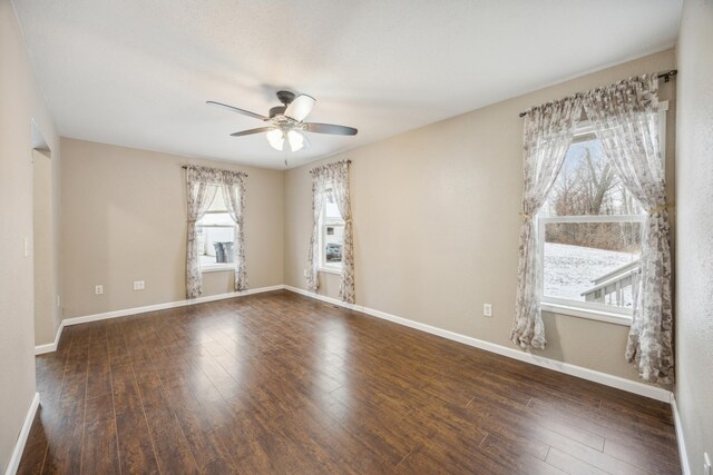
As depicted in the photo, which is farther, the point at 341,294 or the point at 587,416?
the point at 341,294

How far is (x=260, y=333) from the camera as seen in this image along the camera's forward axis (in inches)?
150

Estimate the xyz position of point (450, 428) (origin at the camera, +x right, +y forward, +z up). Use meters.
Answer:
(0.62, 1.97, -1.27)

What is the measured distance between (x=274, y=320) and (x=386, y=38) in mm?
3697

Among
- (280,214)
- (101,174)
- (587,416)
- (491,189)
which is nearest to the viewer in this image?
(587,416)

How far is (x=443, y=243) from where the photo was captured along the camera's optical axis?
11.9 ft

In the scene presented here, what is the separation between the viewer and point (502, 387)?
2.48 m

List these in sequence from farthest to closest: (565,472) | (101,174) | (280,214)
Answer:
(280,214)
(101,174)
(565,472)

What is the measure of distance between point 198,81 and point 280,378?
272 cm

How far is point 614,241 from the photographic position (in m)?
2.50

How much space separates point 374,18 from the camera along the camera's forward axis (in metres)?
1.85

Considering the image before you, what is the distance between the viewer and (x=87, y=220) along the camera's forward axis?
4289 millimetres

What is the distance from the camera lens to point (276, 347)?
334 cm

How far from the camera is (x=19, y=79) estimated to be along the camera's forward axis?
194cm

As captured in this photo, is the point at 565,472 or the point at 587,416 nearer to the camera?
the point at 565,472

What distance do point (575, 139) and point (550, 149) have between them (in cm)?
23

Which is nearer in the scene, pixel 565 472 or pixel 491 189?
pixel 565 472

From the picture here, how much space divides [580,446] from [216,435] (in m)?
2.28

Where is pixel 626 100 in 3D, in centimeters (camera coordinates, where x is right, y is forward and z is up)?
(209, 229, 106)

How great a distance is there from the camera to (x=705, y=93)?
1324 mm

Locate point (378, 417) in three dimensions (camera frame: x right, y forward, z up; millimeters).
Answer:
(152, 2084, -1267)

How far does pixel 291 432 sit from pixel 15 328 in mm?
1759

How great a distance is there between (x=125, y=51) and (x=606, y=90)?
3720 millimetres
